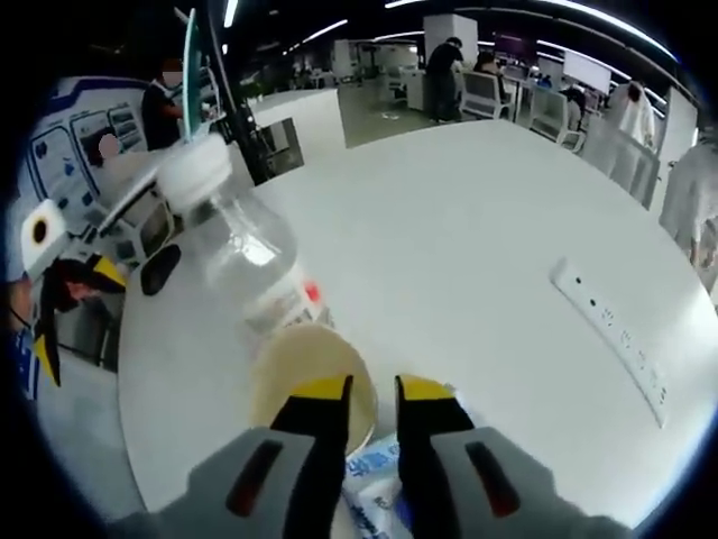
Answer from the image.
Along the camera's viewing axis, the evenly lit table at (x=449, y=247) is 25.2 centimeters out.
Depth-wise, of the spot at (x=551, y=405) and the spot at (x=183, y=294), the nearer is the spot at (x=551, y=405).
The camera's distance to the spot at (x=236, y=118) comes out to 36.0 centimeters.
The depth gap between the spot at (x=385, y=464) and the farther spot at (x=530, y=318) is 6.7 centimeters.
